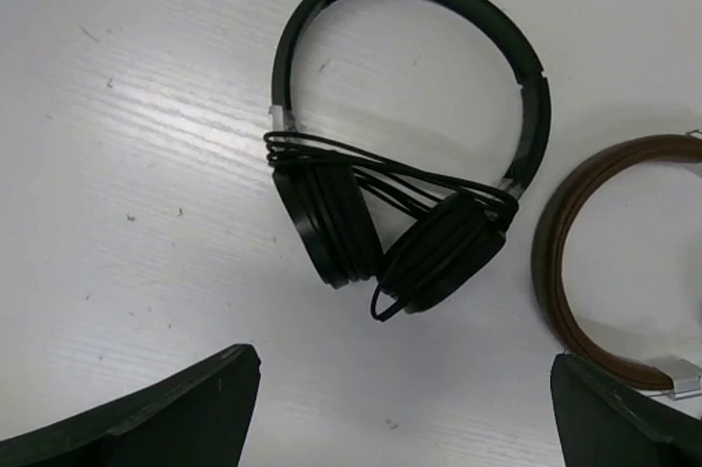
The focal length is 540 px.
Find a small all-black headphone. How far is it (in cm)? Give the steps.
Location: (458, 232)
Opposite edges: (272, 85), (519, 198)
Size in pixels = sqrt((519 - 272)^2 + (198 - 85)^2) = 272 px
Real size ≈ 13.8 cm
Depth = focal length * real size / size in pixels = 540 * 13.8 / 272 = 27.4 cm
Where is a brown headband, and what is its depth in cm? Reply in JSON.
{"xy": [676, 149], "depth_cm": 30.1}
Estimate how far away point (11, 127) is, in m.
0.271
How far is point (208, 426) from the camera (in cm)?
11.9
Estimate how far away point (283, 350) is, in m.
0.317
